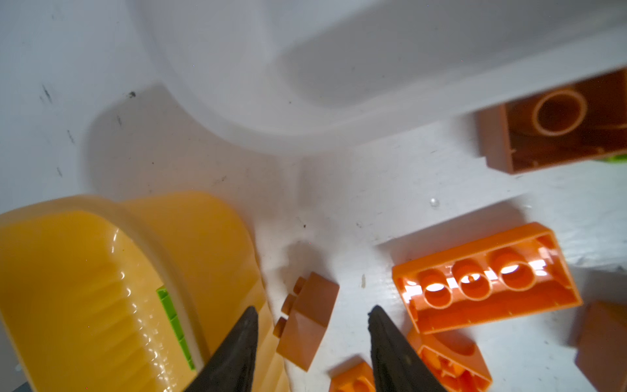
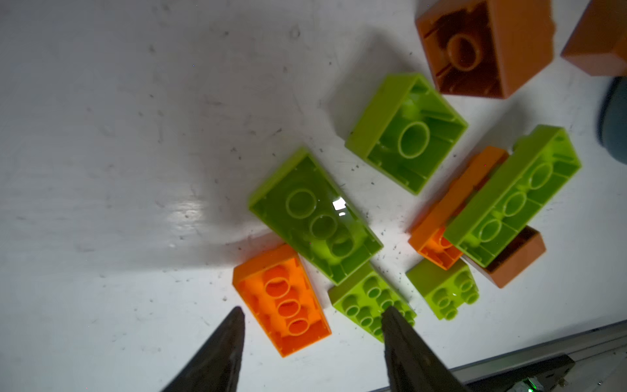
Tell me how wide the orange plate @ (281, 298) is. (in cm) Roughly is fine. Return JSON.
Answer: {"result_cm": 3}
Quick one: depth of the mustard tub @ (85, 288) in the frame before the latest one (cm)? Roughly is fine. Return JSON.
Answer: {"result_cm": 17}
